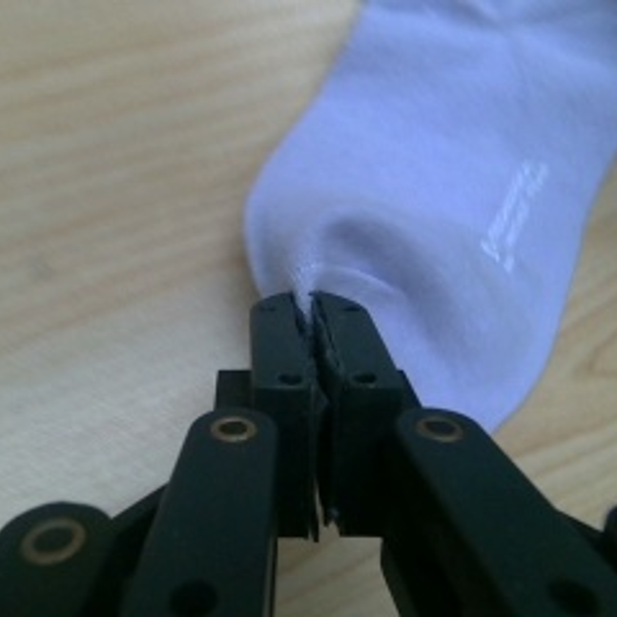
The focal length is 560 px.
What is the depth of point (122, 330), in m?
0.125
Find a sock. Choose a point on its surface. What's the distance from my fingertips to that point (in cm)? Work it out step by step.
Where the fingertips would meet: at (297, 340), depth: about 11.2 cm
Sock: at (425, 186), depth: about 13.3 cm
Forward = object depth - fingertip depth = 13.3 - 11.2 = 2.1 cm
Right of the fingertips: about 3.3 cm
Down from the fingertips: about -3.6 cm
Distance = sqrt(forward^2 + right^2 + down^2) = sqrt(2.1^2 + 3.3^2 + (-3.6)^2) = 5.3 cm
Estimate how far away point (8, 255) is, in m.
0.129
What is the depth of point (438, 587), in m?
0.062
